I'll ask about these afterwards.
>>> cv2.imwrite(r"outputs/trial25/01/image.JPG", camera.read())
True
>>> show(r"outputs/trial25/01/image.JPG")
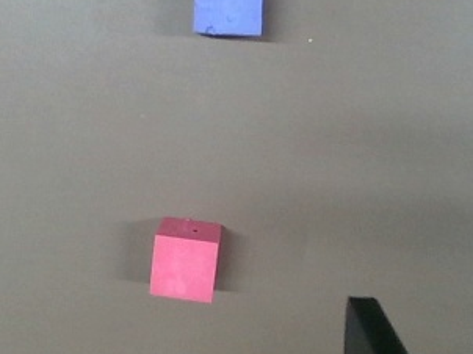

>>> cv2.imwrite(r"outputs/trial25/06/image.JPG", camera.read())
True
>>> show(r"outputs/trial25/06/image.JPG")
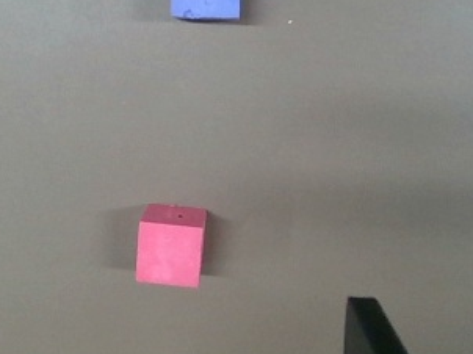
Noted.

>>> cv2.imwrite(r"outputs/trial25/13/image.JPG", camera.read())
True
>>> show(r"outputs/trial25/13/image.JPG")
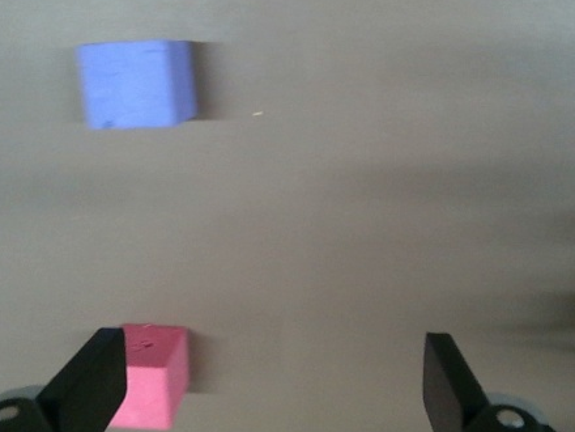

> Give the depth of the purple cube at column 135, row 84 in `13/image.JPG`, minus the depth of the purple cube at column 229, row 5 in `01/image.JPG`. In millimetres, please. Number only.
-200
